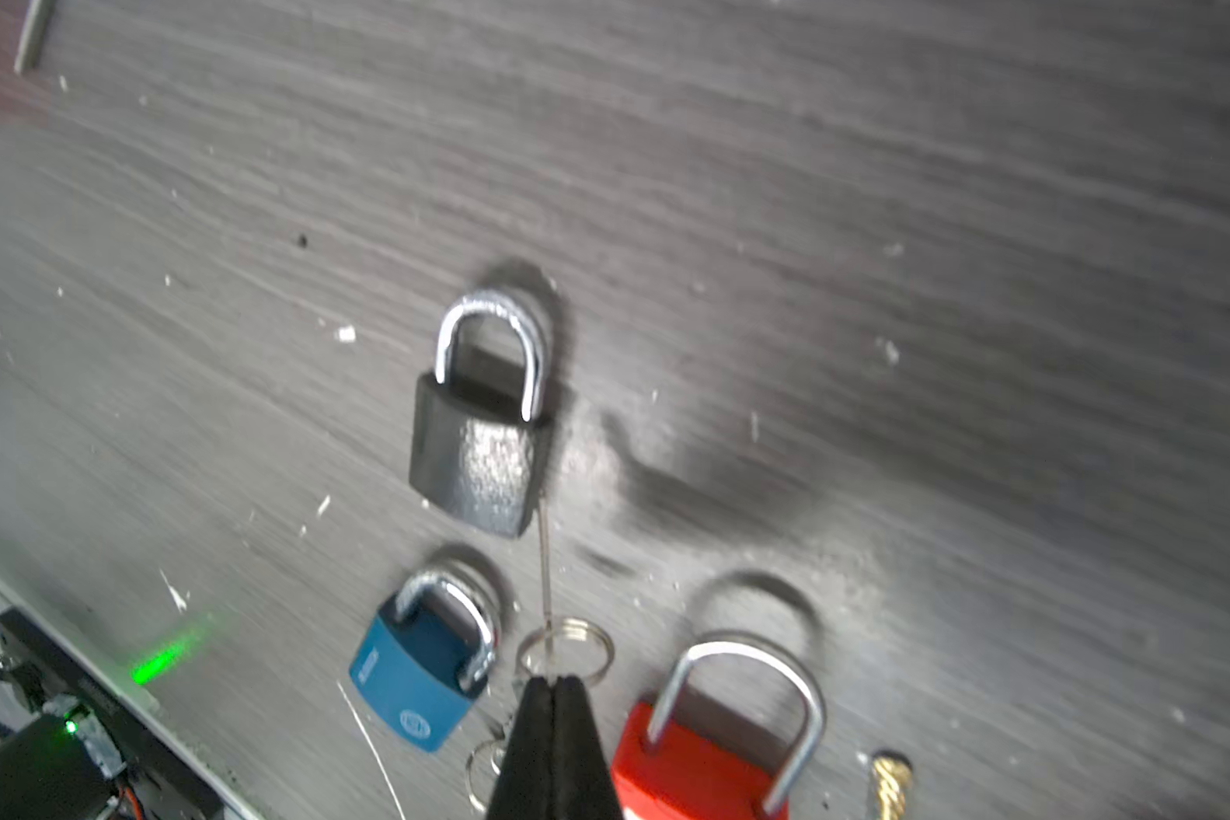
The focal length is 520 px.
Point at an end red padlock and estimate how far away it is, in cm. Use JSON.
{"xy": [704, 804], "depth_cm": 11.3}
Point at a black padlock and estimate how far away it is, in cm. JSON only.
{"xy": [481, 435], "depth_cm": 11.3}
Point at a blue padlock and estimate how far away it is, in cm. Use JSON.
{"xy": [419, 672], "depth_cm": 14.5}
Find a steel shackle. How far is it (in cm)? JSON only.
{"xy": [724, 643], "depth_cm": 10.9}
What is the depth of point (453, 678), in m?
0.146
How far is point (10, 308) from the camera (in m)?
0.211
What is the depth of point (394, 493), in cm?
14.9
